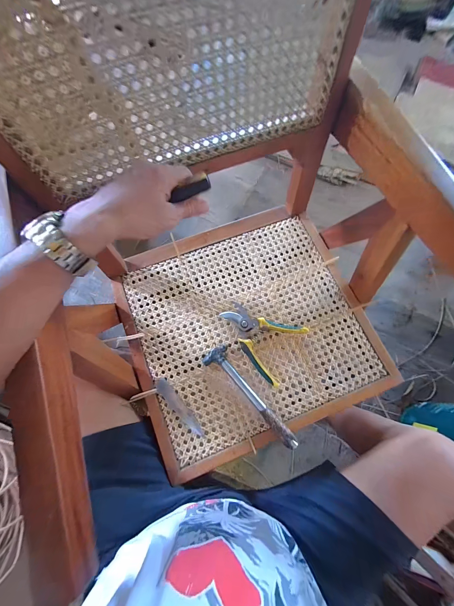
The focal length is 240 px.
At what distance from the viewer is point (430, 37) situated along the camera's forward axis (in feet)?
5.176

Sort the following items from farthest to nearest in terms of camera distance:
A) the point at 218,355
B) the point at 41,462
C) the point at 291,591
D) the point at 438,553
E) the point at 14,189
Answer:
the point at 438,553, the point at 218,355, the point at 14,189, the point at 291,591, the point at 41,462

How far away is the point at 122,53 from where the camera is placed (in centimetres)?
25.7

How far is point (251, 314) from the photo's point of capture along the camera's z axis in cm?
53.2

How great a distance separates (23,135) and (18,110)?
0.096 ft

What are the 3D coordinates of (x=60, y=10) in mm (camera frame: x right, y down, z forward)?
(-152, -267, 219)

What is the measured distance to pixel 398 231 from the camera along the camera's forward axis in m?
0.387

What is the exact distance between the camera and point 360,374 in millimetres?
500

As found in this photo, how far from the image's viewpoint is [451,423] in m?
0.717

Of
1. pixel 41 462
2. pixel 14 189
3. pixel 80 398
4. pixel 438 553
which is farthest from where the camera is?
pixel 438 553

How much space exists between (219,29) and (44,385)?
42.9cm

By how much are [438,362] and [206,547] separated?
3.645 ft

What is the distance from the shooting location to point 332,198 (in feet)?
3.676

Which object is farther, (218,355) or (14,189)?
(218,355)

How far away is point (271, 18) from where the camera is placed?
10.85 inches

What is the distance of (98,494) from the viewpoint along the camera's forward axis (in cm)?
40.2

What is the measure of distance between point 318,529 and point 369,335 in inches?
14.77

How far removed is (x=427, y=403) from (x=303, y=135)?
0.964 metres

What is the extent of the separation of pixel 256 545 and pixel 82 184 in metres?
0.522

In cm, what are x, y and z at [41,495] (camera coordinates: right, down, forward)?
(-16.8, 17.4, 21.7)

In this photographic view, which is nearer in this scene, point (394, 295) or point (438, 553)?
point (438, 553)

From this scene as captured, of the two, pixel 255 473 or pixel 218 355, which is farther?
pixel 255 473

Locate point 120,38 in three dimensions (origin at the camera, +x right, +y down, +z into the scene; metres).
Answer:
(-0.110, -0.273, 0.248)
